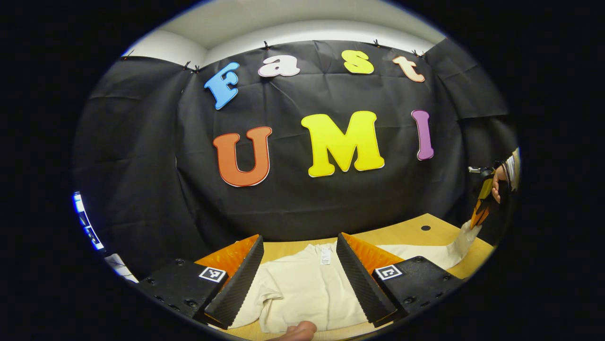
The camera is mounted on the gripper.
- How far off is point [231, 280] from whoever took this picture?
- Point [231, 280] lies at roughly 2.4 inches from the camera.
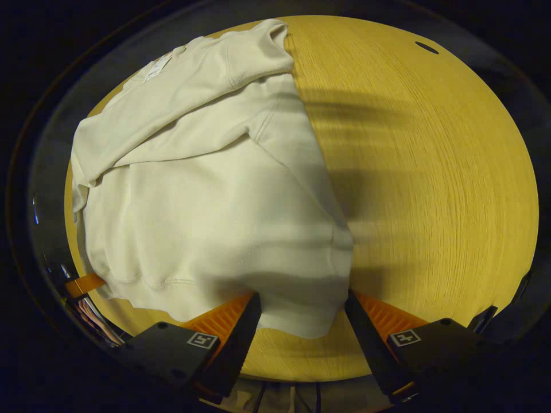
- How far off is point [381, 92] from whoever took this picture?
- Point [381, 92] lies at roughly 4.9 inches from the camera.
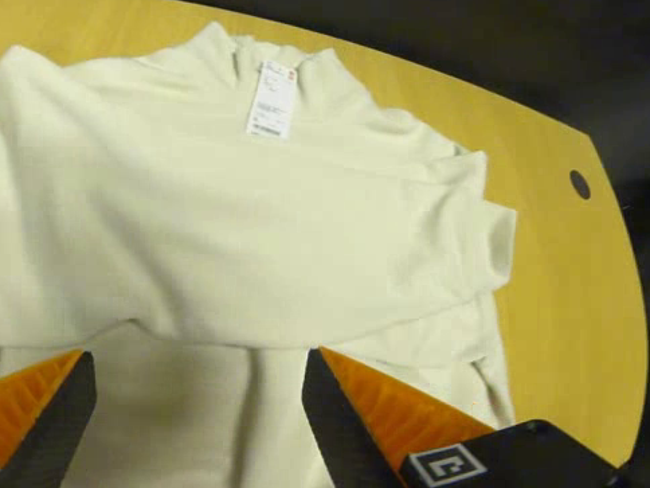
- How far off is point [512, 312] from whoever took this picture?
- Point [512, 312] lies at roughly 16.3 inches from the camera.
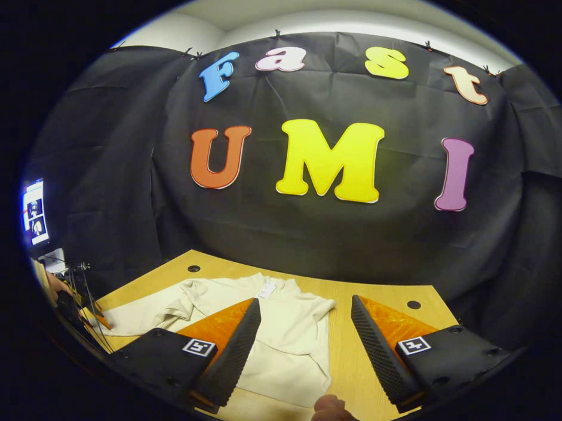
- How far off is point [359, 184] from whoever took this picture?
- Point [359, 184] lies at roughly 23.6 inches from the camera.
